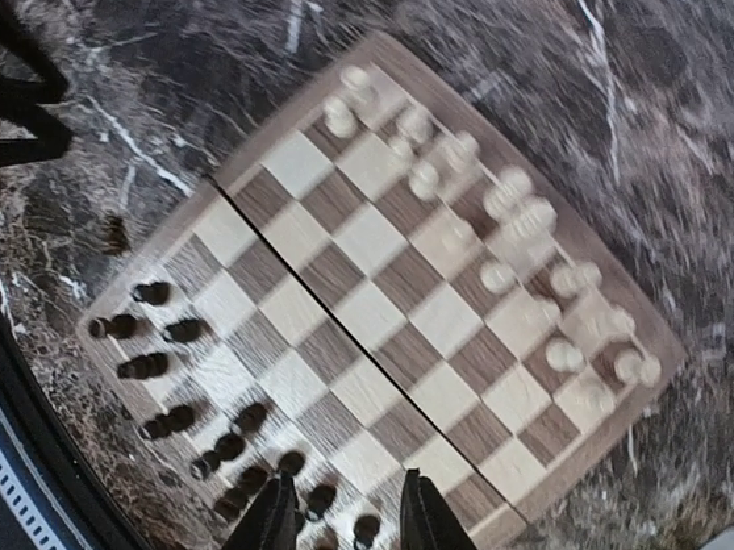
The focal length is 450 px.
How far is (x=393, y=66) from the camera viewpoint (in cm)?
25.6

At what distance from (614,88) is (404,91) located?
0.156m

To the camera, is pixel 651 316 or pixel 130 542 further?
pixel 130 542

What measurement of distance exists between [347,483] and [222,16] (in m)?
0.338

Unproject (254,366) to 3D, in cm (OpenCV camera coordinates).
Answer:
(-6.4, 5.3, 25.1)

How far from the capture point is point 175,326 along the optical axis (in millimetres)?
239

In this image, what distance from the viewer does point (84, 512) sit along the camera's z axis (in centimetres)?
27.9

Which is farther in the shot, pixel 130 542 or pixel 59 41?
pixel 59 41

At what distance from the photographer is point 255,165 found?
0.257 m

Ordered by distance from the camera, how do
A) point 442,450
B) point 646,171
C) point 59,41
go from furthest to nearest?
point 59,41 → point 646,171 → point 442,450

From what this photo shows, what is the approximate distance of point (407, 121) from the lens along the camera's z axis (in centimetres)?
21.7

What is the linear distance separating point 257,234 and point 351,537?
189 millimetres

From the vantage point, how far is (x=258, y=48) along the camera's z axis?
291 mm

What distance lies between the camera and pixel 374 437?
243 millimetres

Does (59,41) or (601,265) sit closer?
(601,265)

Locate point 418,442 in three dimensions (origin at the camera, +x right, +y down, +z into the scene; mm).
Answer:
(30, 94, 241)

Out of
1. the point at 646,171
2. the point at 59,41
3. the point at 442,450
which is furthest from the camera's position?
the point at 59,41

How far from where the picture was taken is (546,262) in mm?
242

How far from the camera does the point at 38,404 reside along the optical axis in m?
0.288

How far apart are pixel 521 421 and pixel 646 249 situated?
142 millimetres

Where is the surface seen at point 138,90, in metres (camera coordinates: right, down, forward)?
(-0.175, -0.142, 0.297)

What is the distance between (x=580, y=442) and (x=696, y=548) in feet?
0.572

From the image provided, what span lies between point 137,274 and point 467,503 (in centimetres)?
24.5
